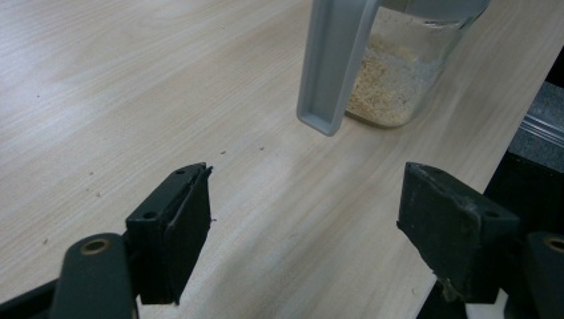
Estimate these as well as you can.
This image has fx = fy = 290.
I'm wondering how far the surface at (502, 285) is from the jar at (399, 73). Answer: 10.1 cm
Camera distance of the jar at (399, 73)? Answer: 13.8 cm
I want to know how far the surface at (502, 285) is from the camera. Answer: 6.5 cm
Say which is nearer to the lens: the surface at (519, 43) or the surface at (455, 137). Answer: the surface at (455, 137)
From the camera, how far is the surface at (131, 110)? Answer: 17.3 cm
The surface at (487, 146) or the surface at (467, 278): which one is nearer the camera? Answer: the surface at (467, 278)
Need depth of the surface at (218, 104) from the camera. Answer: 17.8 cm
